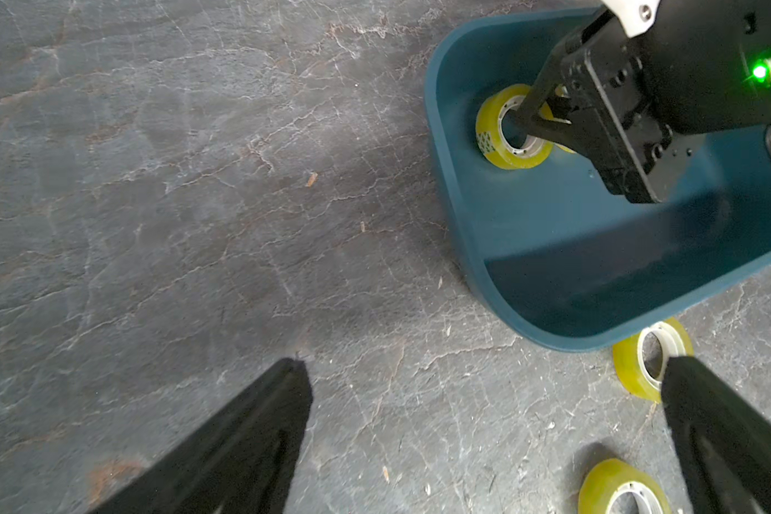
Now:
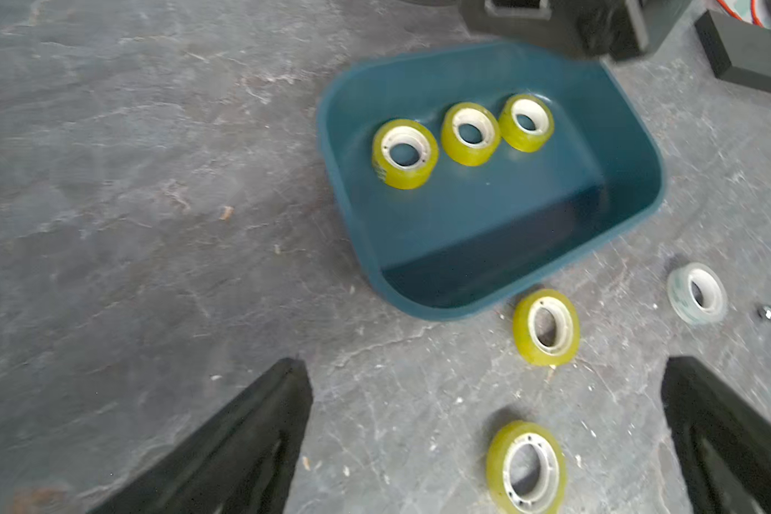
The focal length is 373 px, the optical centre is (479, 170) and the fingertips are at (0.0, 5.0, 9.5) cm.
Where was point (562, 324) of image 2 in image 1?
[670, 353]
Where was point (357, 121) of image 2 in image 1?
[461, 87]
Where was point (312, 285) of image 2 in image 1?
[397, 272]
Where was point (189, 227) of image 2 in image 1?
[273, 192]
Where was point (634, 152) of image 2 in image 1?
out of view
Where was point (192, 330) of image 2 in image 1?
[273, 308]
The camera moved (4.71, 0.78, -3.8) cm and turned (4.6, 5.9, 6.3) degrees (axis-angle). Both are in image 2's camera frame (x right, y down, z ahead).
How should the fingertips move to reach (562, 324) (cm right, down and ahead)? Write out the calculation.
Match in image 1: (670, 353)
Lens distortion: small
Without the rotation = (670, 353) rotated by (-4.6, -5.9, -6.3) degrees = (650, 361)
Shift in x = 650 - 562 = 88 px
Pixels from centre = 650 - 479 = 171 px
Depth = (focal length · move right - pixels from centre · move ahead) / shift = (373 · 4.71 - 171 · (-3.8)) / 88 = (1756.83 - (-649.8)) / 88 = 2406.63 / 88 = 27.3 cm
Right of the camera ≈ 6.1 cm
Down from the camera ≈ 10.6 cm
From the fingertips = (right, down, depth) - fingertips = (6.1, 10.6, 27.3) - (0.0, 5.0, 9.5) = (6.1, 5.6, 17.8) cm
Between the fingers? no
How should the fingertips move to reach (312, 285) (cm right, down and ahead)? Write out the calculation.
Match in image 1: (397, 272)
Lens distortion: small
Without the rotation = (397, 272) rotated by (-4.6, -5.9, -6.3) degrees = (367, 319)
Shift in x = 367 - 312 = 55 px
Pixels from centre = 367 - 479 = -112 px
Depth = (focal length · move right - pixels from centre · move ahead) / shift = (373 · 4.71 - (-112) · (-3.8)) / 55 = (1756.83 - 425.6) / 55 = 1331.23 / 55 = 24.2 cm
Right of the camera ≈ -10.9 cm
Down from the camera ≈ 7.0 cm
From the fingertips = (right, down, depth) - fingertips = (-10.9, 7.0, 24.2) - (0.0, 5.0, 9.5) = (-10.9, 2.0, 14.7) cm
Between the fingers? no
